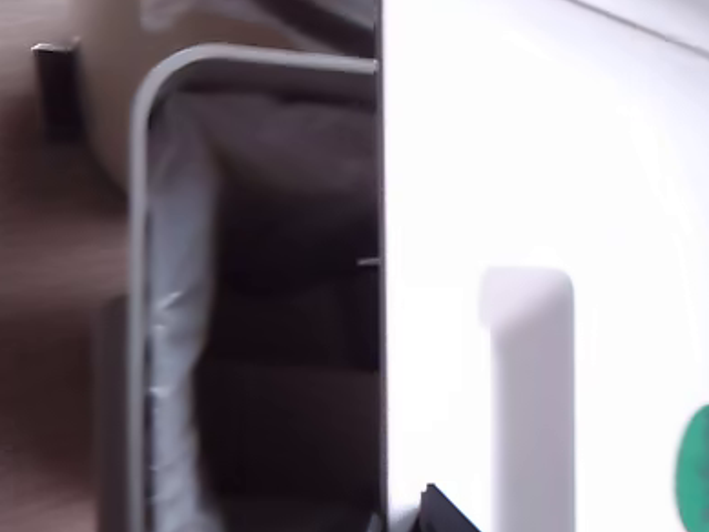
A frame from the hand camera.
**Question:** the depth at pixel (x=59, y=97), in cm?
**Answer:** It's roughly 85.6 cm from the lens.

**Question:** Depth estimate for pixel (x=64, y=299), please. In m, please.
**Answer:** About 0.870 m from the camera.

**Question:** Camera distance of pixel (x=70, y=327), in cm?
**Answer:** About 87.0 cm from the camera.

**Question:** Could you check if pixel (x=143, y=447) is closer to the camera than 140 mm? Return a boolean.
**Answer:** false

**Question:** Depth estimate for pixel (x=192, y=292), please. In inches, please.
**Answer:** Pixel (x=192, y=292) sits about 10.1 in away.

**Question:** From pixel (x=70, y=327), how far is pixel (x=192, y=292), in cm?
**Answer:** 66.1 cm or so.

